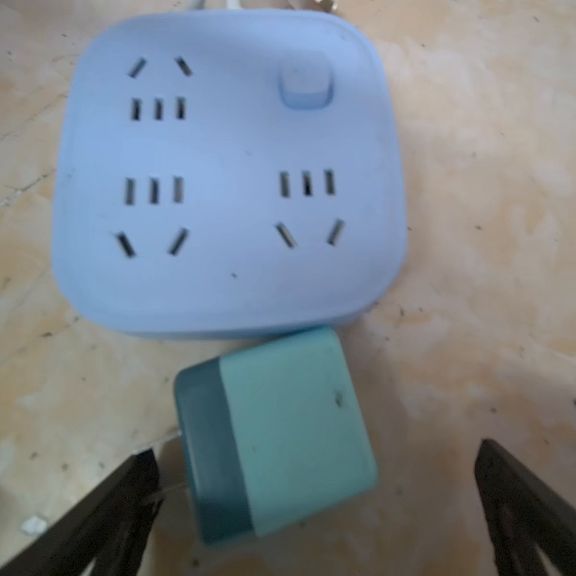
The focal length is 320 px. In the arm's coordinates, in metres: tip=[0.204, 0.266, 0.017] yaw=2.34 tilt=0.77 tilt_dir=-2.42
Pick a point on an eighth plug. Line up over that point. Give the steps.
Eighth plug: pixel (285, 438)
Where the gripper would land: (312, 467)
Error right in the image ≈ -0.008 m
Error up in the image ≈ 0.009 m
Image right, in the arm's axes = (cos(yaw), sin(yaw)) = (cos(2.34), sin(2.34)) = (-0.696, 0.718)
Image up, in the arm's axes = (-sin(yaw), cos(yaw)) = (-0.718, -0.696)
Move = error right × image right + error up × image up = -0.008 × (-0.696, 0.718) + 0.009 × (-0.718, -0.696) = (-0.001, -0.012) m
Goal = tip + move = (0.204, 0.266) + (-0.001, -0.012) = (0.203, 0.254) m
Length of the move = √((-0.001)² + (-0.012)²) = 0.012 m
Lined up before moving (within 0.02 m)? 0.012 < 0.02, so yes
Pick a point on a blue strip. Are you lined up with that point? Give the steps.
Blue strip: pixel (225, 174)
Where the gripper would land: (312, 467)
Error right in the image ≈ -0.027 m
Error up in the image ≈ 0.075 m
Image right, in the arm's axes = (cos(yaw), sin(yaw)) = (cos(2.34), sin(2.34)) = (-0.696, 0.718)
Image up, in the arm's axes = (-sin(yaw), cos(yaw)) = (-0.718, -0.696)
Move = error right × image right + error up × image up = -0.027 × (-0.696, 0.718) + 0.075 × (-0.718, -0.696) = (-0.035, -0.072) m
Goal = tip + move = (0.204, 0.266) + (-0.035, -0.072) = (0.169, 0.194) m
Length of the move = √((-0.035)² + (-0.072)²) = 0.080 m
Lined up (within 0.02 m)? 0.080 ≥ 0.02, so no
